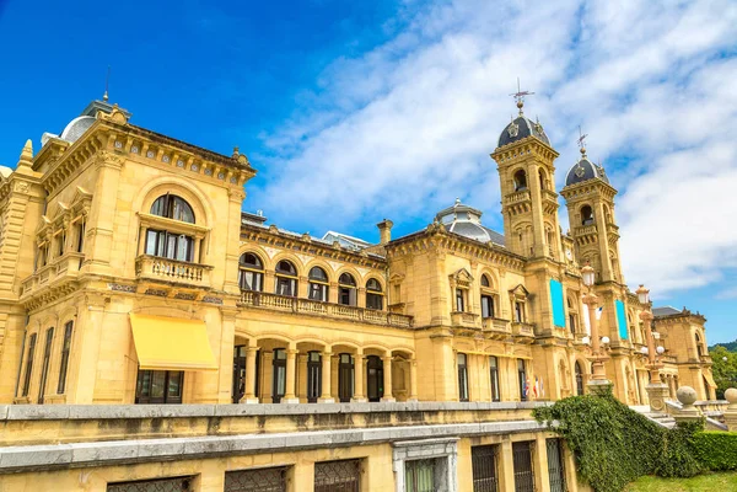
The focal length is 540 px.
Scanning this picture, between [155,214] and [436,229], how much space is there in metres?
17.4

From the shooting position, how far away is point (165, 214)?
21.7 meters

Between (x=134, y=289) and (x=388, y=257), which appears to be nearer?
(x=134, y=289)

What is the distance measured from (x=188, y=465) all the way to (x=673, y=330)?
72715 mm

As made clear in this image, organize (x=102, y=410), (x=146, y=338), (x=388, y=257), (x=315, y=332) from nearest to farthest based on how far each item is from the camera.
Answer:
(x=102, y=410) < (x=146, y=338) < (x=315, y=332) < (x=388, y=257)

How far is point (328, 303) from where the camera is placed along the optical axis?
94.6 feet

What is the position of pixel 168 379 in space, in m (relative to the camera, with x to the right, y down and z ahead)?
(-7.42, 4.95, 20.22)

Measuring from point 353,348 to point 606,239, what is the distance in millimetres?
34030

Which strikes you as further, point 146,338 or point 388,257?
point 388,257

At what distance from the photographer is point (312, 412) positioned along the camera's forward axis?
11852 millimetres

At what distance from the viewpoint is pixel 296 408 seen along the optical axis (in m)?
11.7

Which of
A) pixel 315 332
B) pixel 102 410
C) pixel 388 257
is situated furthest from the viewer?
pixel 388 257

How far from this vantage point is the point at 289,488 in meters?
10.8

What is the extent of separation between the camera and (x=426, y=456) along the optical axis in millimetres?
13227

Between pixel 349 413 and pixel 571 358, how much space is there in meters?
32.6

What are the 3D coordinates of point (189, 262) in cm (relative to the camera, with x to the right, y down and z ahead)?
(-691, 64, 2105)

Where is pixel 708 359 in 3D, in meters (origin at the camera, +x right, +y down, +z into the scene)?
(42.68, 14.28, 68.38)

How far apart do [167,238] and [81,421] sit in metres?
13.2

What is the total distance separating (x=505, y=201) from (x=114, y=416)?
37717 mm

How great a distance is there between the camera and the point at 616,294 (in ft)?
171

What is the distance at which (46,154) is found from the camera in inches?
981

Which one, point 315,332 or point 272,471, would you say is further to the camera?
point 315,332

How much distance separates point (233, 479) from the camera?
1024cm
